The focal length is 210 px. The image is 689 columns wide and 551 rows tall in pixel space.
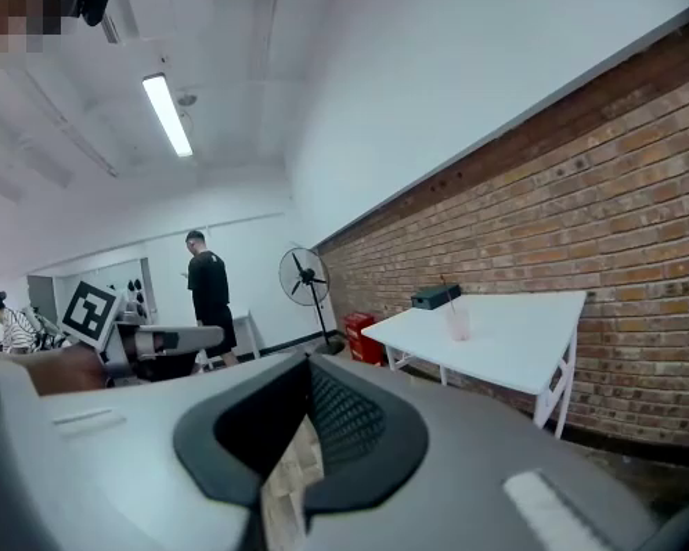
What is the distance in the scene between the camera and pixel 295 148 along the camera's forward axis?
8.071ft

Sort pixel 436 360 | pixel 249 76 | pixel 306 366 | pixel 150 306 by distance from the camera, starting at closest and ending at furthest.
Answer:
pixel 306 366
pixel 436 360
pixel 249 76
pixel 150 306

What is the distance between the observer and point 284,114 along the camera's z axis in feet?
6.85

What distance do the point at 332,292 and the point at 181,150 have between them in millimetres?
2757

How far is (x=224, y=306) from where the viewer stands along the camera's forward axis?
1857 mm

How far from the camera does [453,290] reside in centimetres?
112.1

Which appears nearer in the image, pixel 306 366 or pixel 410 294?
pixel 306 366

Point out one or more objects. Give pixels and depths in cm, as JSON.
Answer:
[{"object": "cup", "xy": [461, 323], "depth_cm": 66.1}]

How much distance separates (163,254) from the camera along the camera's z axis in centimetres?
237.7

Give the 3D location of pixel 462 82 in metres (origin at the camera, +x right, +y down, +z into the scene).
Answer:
(0.520, -0.757, 0.607)

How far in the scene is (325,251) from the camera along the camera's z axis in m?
2.88

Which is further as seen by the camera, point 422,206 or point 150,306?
point 150,306

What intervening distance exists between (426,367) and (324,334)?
1513mm

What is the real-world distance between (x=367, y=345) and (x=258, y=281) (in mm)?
1865

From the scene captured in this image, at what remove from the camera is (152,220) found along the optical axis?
2.29 m

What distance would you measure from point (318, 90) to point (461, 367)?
2235 mm

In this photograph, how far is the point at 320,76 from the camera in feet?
4.59

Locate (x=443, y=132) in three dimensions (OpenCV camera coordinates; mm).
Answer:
(471, -629, 796)
